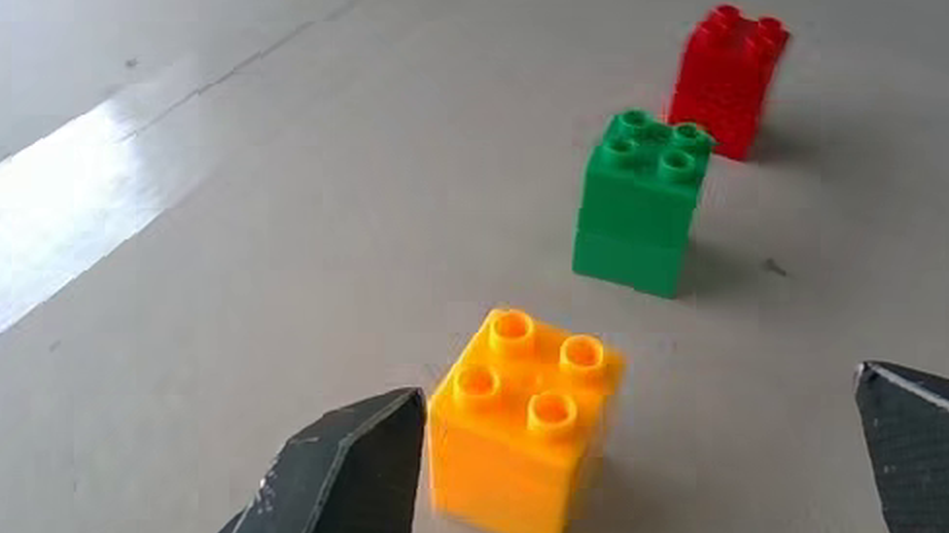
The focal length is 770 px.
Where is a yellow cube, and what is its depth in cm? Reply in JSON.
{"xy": [522, 407], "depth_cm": 14.7}
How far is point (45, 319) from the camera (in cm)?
20.3
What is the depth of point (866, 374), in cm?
10.1
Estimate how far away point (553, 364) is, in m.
0.153
